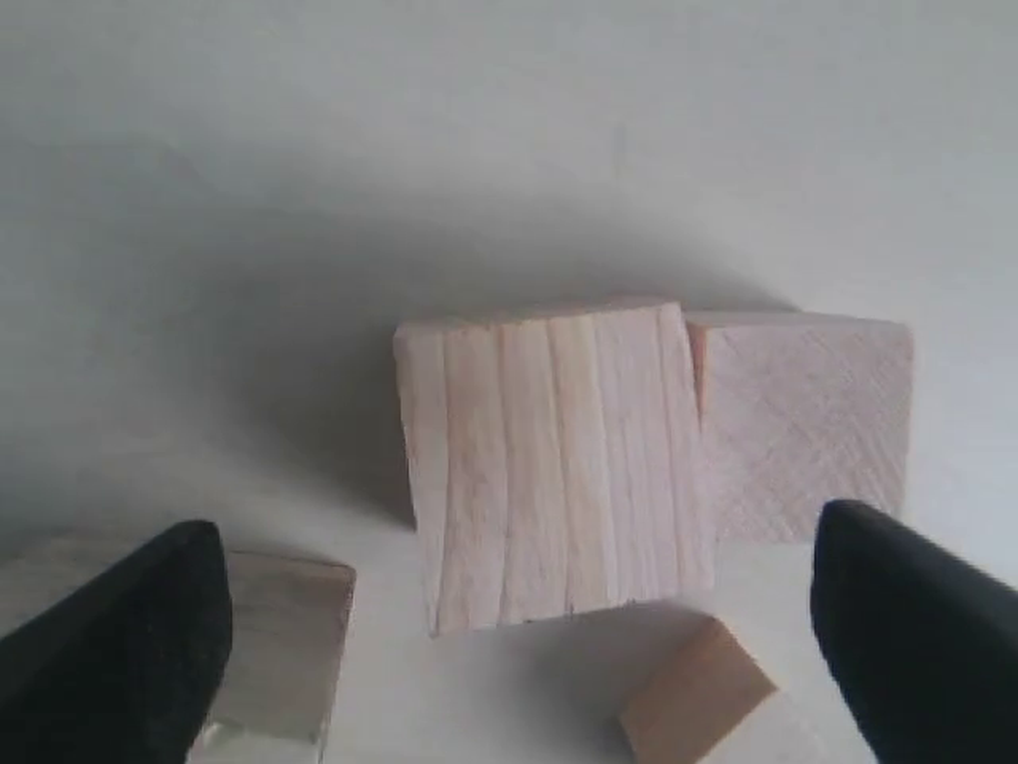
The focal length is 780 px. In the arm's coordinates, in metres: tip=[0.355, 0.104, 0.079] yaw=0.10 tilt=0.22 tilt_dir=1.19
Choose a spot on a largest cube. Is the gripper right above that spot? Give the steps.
Largest cube: pixel (549, 422)
Spot straight below the gripper: (492, 490)
Gap right in the picture ≈ 0.010 m
Gap up in the picture ≈ 0.014 m
Picture right, in the arm's axes = (cos(yaw), sin(yaw)) = (cos(0.10), sin(0.10)) = (0.995, 0.100)
Picture up, in the arm's axes = (-sin(yaw), cos(yaw)) = (-0.100, 0.995)
Move = gap right × picture right + gap up × picture up = 0.010 × (0.995, 0.100) + 0.014 × (-0.100, 0.995) = (0.009, 0.015) m
Target = tip + move = (0.355, 0.104) + (0.009, 0.015) = (0.364, 0.119) m
Length of the move = √(0.009² + 0.015²) = 0.017 m
Lined up (within 0.02 m)? 0.017 < 0.02, so yes
